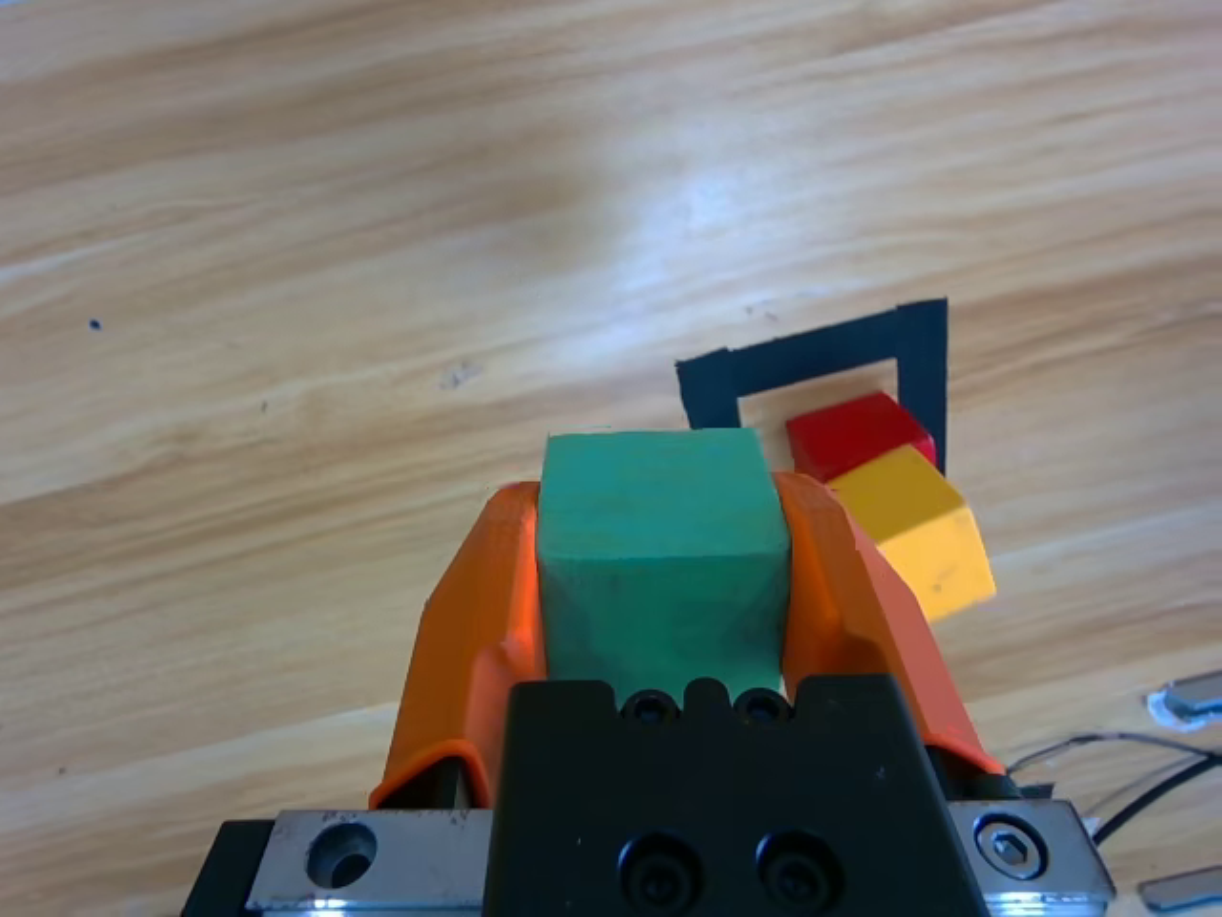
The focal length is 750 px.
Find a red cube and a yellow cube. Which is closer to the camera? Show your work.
Red cube: at (837, 438), depth ~ 27.1 cm
Yellow cube: at (919, 520), depth ~ 22.5 cm
Comparison: 22.5 < 27.1
Closer: yellow cube
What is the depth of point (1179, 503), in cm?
33.2
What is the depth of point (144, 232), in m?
0.24
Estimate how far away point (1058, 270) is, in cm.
27.3
